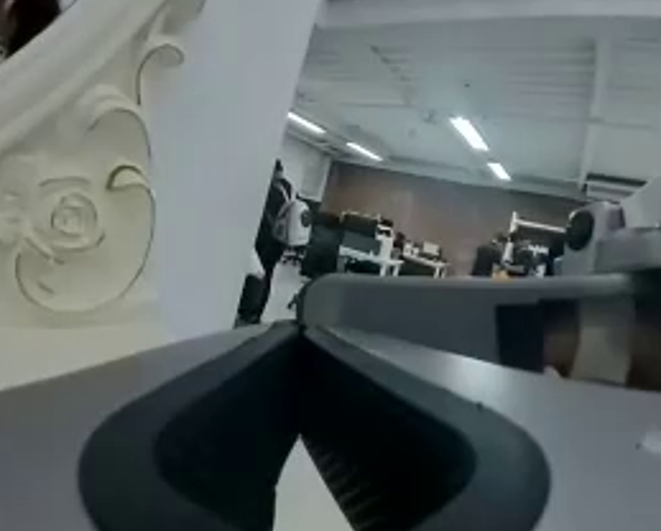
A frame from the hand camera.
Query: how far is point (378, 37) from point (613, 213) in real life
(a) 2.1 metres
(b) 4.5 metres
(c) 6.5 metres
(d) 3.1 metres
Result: d
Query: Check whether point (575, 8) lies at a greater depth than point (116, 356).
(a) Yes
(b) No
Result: a
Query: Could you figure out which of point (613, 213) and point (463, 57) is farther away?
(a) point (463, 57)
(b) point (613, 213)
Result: a
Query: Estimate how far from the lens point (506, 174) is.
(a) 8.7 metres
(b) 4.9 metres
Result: b
